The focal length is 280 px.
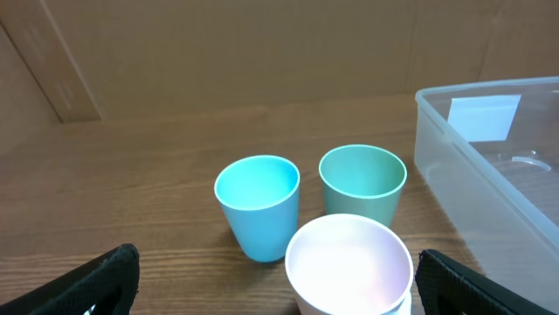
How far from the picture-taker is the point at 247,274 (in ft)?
0.881

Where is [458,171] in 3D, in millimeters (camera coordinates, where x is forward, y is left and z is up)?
(273, -173, -12)

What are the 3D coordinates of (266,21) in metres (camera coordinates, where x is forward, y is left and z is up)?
(0.512, 0.025, 0.248)

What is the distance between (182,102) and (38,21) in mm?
285

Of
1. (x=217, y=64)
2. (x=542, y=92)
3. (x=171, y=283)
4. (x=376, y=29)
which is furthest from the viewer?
(x=217, y=64)

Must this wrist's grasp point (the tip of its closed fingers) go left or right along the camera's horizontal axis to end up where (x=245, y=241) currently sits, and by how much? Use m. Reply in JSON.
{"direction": "left", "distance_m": 0.031}

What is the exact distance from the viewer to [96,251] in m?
0.310

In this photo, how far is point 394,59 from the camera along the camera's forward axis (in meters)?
0.549

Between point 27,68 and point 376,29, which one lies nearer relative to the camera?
point 376,29

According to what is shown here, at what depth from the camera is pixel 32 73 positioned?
1.906 feet

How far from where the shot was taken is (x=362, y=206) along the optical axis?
0.743ft

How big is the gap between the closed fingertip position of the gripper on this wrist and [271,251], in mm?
176

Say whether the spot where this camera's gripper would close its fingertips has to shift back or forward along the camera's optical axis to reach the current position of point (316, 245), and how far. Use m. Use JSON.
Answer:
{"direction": "forward", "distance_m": 0.114}

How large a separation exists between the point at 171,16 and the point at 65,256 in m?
0.417

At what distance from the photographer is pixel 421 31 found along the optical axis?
523 mm

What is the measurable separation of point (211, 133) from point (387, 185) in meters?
0.342

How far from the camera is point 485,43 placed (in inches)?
21.02

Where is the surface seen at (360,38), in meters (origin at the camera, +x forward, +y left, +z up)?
(0.528, -0.149, 0.223)

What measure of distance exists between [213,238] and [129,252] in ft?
0.756

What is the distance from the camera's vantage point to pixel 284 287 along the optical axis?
0.833 ft

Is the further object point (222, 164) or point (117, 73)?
point (117, 73)

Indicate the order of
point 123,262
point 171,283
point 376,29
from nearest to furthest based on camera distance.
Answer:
1. point 123,262
2. point 171,283
3. point 376,29

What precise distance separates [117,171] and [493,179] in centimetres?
47.8

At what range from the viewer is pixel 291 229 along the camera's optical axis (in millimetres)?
264

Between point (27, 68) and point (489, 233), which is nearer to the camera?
point (489, 233)

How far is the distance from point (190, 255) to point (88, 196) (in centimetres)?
21.2

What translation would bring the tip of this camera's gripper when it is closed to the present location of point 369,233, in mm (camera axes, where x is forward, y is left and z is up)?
(107, -65, -20)
